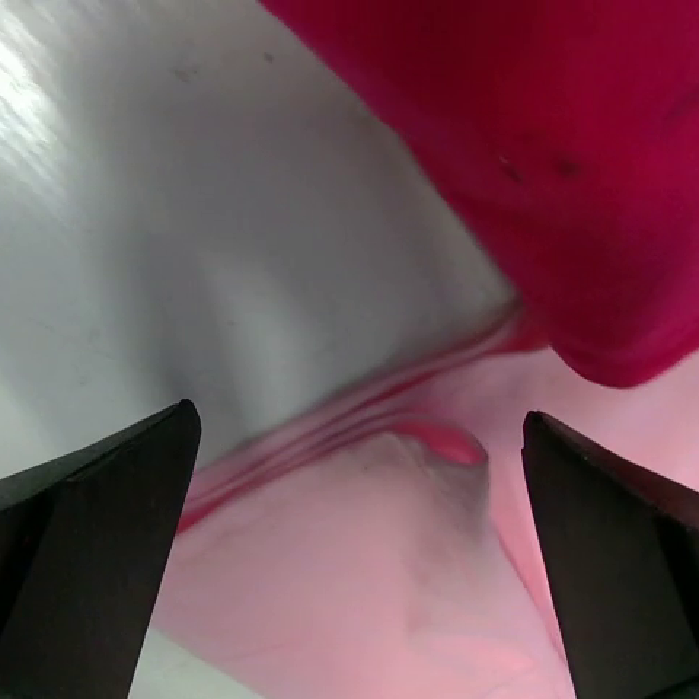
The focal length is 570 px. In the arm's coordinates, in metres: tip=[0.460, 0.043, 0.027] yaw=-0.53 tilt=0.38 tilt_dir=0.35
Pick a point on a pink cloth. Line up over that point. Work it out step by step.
Pink cloth: at (356, 559)
Spot straight below the gripper: (347, 386)
Gap right in the image ≈ 0.002 m
Gap up in the image ≈ -0.082 m
Image right, in the arm's axes = (cos(yaw), sin(yaw)) = (cos(-0.53), sin(-0.53)) = (0.863, -0.506)
Image up, in the arm's axes = (-sin(yaw), cos(yaw)) = (0.506, 0.863)
Move = gap right × image right + gap up × image up = 0.002 × (0.863, -0.506) + (-0.082) × (0.506, 0.863) = (-0.040, -0.072) m
New position = tip + move = (0.460, 0.043) + (-0.040, -0.072) = (0.420, -0.029) m
Distance to move = √((-0.040)² + (-0.072)²) = 0.082 m
Lined up already (within 0.02 m)? 0.082 ≥ 0.02, so no
